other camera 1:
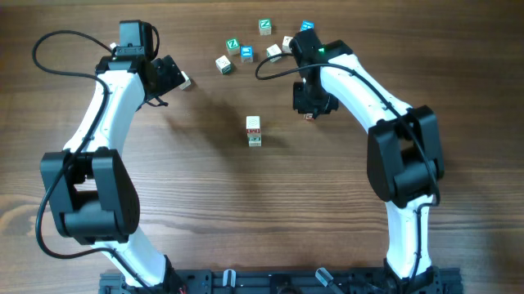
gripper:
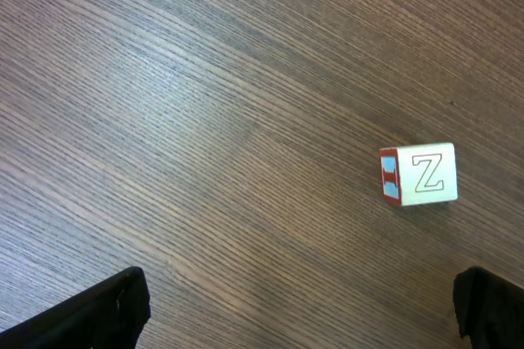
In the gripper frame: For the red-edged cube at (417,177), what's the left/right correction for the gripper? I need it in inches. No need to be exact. 2in right
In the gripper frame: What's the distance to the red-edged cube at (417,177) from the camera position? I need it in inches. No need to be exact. 6in
